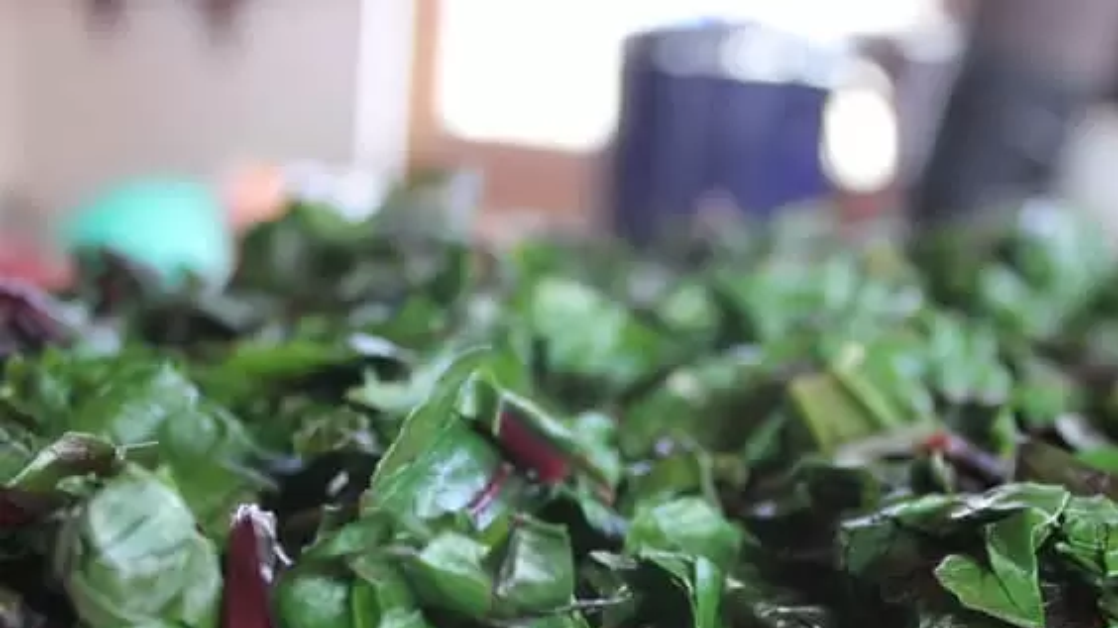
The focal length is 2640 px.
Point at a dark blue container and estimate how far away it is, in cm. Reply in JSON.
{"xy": [718, 123], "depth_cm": 96.5}
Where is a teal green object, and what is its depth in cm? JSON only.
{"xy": [159, 228], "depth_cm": 105.5}
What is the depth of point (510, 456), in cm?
53.6
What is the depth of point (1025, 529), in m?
0.519
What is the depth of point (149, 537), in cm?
49.5
